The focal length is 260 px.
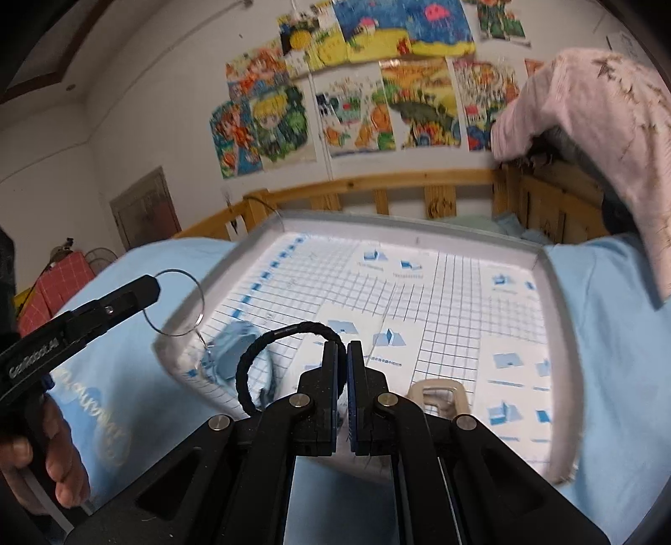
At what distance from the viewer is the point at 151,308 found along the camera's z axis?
9.97 inches

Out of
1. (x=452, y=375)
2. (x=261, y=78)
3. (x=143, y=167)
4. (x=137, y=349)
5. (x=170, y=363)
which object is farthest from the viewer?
(x=143, y=167)

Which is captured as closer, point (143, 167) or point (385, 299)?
point (385, 299)

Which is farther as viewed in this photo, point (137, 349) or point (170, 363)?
point (137, 349)

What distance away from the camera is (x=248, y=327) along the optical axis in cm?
19.1

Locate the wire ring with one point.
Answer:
(178,302)

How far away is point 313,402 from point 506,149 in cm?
85.0

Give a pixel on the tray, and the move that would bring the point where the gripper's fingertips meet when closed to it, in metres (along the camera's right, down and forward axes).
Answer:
[550, 268], offset (0.218, -0.051, 0.069)

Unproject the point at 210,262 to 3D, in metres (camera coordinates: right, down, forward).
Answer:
(-0.169, -0.027, 0.312)

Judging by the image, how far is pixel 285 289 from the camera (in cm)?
26.5

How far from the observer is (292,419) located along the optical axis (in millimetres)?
68

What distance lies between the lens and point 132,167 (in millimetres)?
1210

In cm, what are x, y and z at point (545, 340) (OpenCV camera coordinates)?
(18.6, 5.2, 17.1)

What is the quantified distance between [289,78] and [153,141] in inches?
37.46

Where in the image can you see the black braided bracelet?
(256,356)

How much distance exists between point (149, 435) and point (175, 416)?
0.04 meters

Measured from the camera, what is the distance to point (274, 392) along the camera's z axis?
17.1cm

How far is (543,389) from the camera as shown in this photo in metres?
0.14

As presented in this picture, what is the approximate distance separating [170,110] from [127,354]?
4.694 feet

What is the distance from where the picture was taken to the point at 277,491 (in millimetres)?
42
